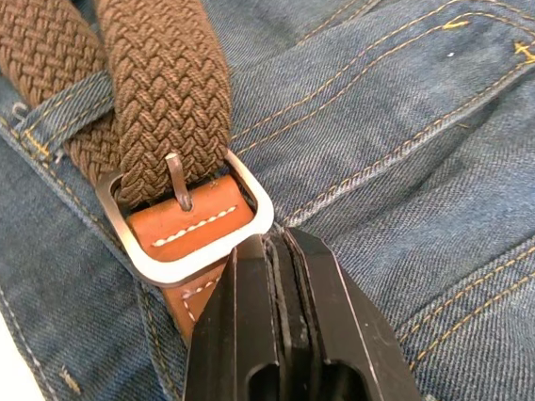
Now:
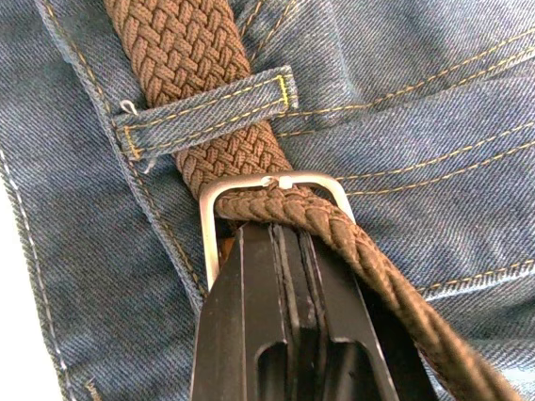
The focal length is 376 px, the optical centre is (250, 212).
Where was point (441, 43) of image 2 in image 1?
[289, 25]
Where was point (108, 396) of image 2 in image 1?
[81, 377]
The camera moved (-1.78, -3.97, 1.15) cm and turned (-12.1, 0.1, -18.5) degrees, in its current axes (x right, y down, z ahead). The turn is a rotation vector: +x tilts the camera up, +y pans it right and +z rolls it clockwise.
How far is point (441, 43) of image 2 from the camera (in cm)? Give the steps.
Same point in image 1: (289, 25)
Lens distortion: small
Corrected for the turn = (289, 25) rotated by (12.1, -0.1, 18.5) degrees = (373, -59)
Shift in y = -59 - 43 = -102 px
Pixels from centre = -59 - 212 = -271 px
Depth = (focal length × move down - pixels from centre × move ahead) / shift = (376 × (-3.97) - (-271) × 1.15) / (-102) = (-1492.72 - (-311.65)) / (-102) = -1181.07 / (-102) = 11.6 cm
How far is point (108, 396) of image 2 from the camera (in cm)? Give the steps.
Same point in image 1: (81, 377)
Lens distortion: small
Corrected for the turn = (81, 377) rotated by (12.1, -0.1, 18.5) degrees = (60, 233)
Shift in y = 233 - 396 = -163 px
Pixels from centre = 233 - 212 = 21 px
Depth = (focal length × move down - pixels from centre × move ahead) / shift = (376 × (-3.97) - 21 × 1.15) / (-163) = (-1492.72 - 24.15) / (-163) = -1516.87 / (-163) = 9.3 cm
